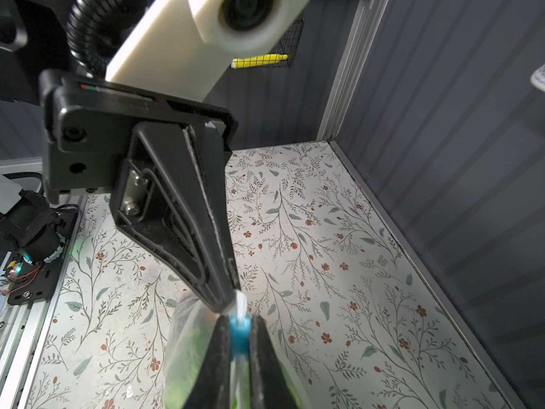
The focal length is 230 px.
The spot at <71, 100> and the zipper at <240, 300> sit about 4 inches from each other.
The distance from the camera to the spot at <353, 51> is 25 inches.
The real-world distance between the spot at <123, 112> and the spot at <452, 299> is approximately 25 inches.
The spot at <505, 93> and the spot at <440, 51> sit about 5 inches from each other.
